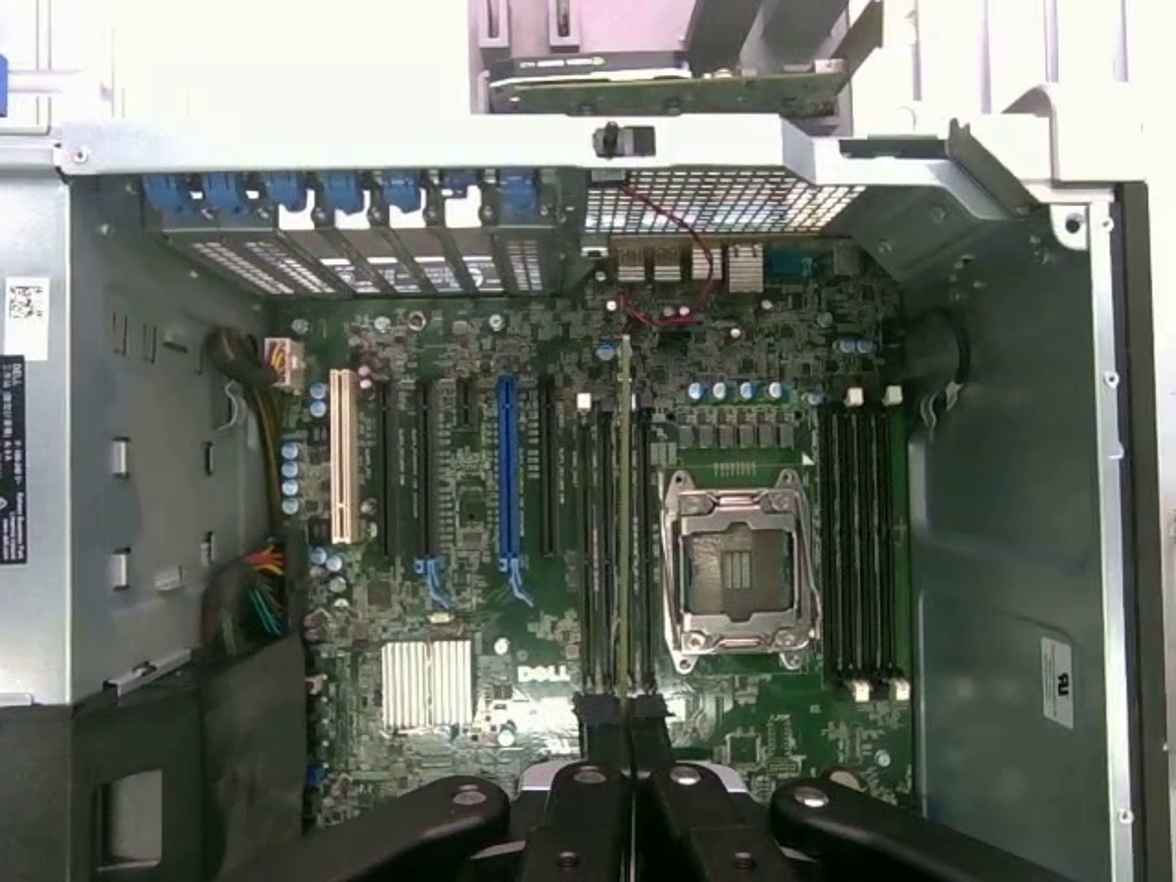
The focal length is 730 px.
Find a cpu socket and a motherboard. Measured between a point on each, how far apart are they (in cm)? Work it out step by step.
Cpu socket: pixel (737, 546), depth ≈ 36.9 cm
Motherboard: pixel (500, 537), depth ≈ 36.3 cm
Difference across the image ≈ 12.0 cm
Depth difference = 36.9 - 36.3 = 0.6 cm
Straight-line distance = √(difference across the image² + depth difference²) = √(12.0² + 0.6²) = 12.0 cm
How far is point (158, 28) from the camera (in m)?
0.389
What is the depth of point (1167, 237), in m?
0.229
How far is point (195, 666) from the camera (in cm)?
27.7
